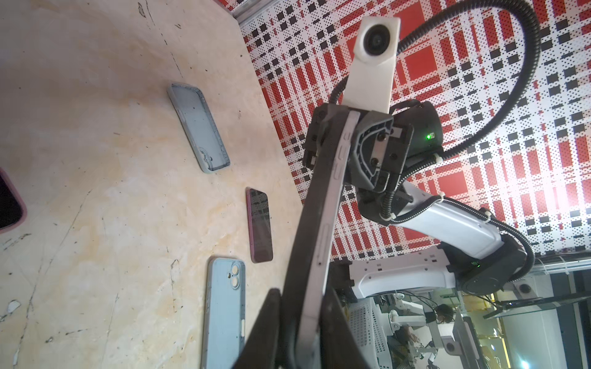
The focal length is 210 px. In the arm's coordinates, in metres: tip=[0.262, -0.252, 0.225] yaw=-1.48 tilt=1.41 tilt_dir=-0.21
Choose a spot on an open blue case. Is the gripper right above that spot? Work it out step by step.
Open blue case: pixel (199, 128)
Going straight down, the gripper lands at: (59, 347)
Gap right in the picture ≈ 0.006 m
Gap up in the picture ≈ 0.297 m
Picture right, in the arm's axes = (cos(yaw), sin(yaw)) = (cos(-1.48), sin(-1.48)) = (0.091, -0.996)
Picture up, in the arm's axes = (-sin(yaw), cos(yaw)) = (0.996, 0.091)
Move = gap right * picture right + gap up * picture up = 0.006 * (0.091, -0.996) + 0.297 * (0.996, 0.091) = (0.296, 0.021) m
Target = tip + move = (0.262, -0.252) + (0.296, 0.021) = (0.558, -0.231) m
Distance to move = sqrt(0.296^2 + 0.021^2) = 0.297 m
Lined up (within 0.02 m)? 0.297 >= 0.02, so no
